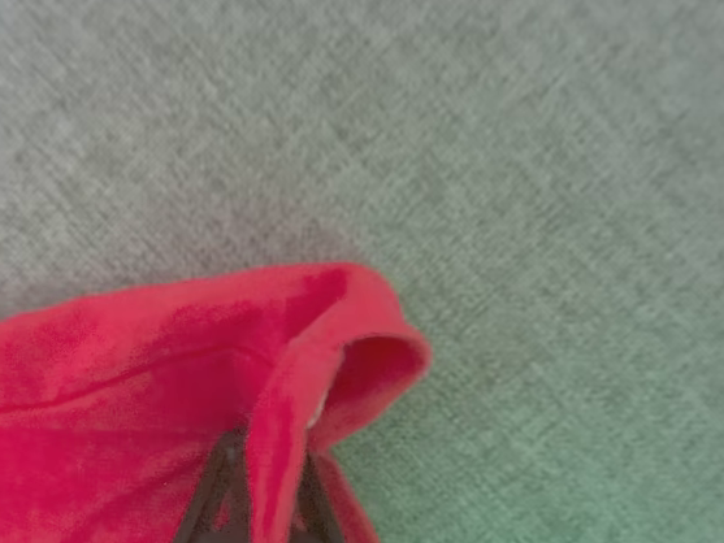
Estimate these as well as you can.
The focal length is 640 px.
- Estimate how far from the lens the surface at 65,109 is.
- 0.088 metres
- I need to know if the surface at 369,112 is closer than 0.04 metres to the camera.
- No
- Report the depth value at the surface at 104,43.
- 0.089 metres
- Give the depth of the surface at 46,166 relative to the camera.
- 0.087 metres
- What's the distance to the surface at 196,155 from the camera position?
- 0.091 metres
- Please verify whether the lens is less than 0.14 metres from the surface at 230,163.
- Yes
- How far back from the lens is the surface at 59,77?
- 0.087 metres
